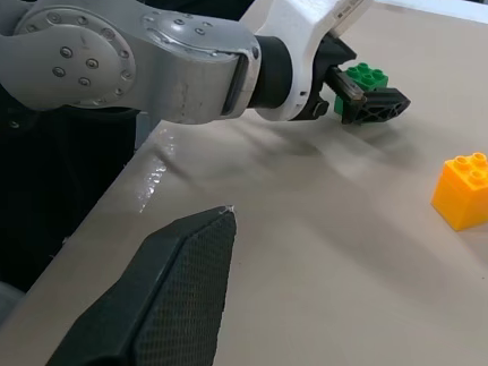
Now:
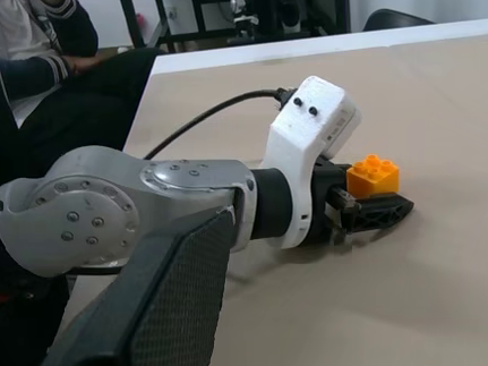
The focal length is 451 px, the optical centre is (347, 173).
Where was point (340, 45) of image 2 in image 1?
[471, 14]
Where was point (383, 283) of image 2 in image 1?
[435, 311]
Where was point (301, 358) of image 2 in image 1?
[311, 365]
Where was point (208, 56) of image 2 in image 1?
out of view
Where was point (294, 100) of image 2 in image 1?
moved
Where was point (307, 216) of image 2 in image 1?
moved
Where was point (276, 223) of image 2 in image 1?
moved
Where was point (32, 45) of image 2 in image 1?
out of view
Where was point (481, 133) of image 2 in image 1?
out of view
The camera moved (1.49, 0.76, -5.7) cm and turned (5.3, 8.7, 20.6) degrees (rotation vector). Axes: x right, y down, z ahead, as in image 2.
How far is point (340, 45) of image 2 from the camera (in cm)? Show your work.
Same point in image 1: (471, 14)
Lens distortion: small
Corrected for the turn = (471, 14) rotated by (-5.3, -8.7, -20.6) degrees = (346, 42)
Disparity in x = 346 - 340 = 6 px, too small to triangulate
Depth ~ 80.8 cm
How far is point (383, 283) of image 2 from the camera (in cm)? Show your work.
Same point in image 1: (435, 311)
Lens distortion: small
Corrected for the turn = (435, 311) rotated by (-5.3, -8.7, -20.6) degrees = (419, 325)
Disparity in y = 325 - 283 = 42 px
Pixels from centre = 325 - 173 = 152 px
Depth = (focal length * move down - pixels from centre * move ahead) / disparity = (451 * 0.76 - 152 * (-5.7)) / 42 = (342.76 - (-866.4)) / 42 = 1209.16 / 42 = 28.8 cm
